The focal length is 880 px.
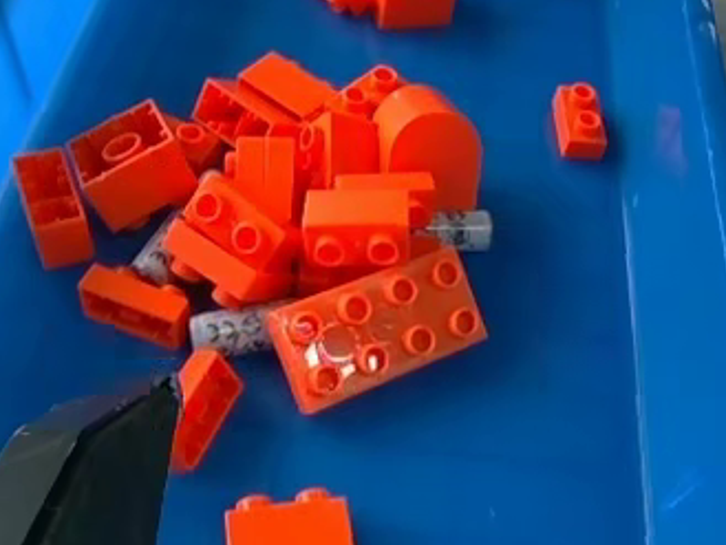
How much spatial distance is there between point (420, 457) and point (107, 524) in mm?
156

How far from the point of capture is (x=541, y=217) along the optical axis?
0.936 ft

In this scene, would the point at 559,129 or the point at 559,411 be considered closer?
the point at 559,411

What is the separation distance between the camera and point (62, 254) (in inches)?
9.66

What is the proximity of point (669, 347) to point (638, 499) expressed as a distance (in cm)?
4.3

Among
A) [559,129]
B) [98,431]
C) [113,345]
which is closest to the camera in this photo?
[98,431]

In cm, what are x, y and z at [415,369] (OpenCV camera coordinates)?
(1.5, 2.8, 24.3)

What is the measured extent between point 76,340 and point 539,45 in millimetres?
207

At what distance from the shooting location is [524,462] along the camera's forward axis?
228 millimetres

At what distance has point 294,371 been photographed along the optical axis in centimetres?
22.7

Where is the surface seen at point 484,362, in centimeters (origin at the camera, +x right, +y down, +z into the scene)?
(3.5, 2.6, 24.8)

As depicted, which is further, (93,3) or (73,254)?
(93,3)

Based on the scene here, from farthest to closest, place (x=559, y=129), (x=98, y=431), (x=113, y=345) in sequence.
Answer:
(x=559, y=129) → (x=113, y=345) → (x=98, y=431)

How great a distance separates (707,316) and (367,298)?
0.287 ft

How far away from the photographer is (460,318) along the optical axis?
0.799ft

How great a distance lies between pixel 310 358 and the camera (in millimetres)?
228

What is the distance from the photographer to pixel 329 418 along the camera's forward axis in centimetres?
23.0

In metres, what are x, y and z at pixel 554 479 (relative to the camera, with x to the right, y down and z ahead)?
(0.051, 0.056, 0.226)

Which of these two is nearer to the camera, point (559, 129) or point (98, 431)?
point (98, 431)

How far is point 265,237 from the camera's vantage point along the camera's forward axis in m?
0.235

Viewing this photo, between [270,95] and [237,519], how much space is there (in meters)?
0.144

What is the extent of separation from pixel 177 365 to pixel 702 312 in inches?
5.48

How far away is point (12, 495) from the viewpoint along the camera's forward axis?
68mm
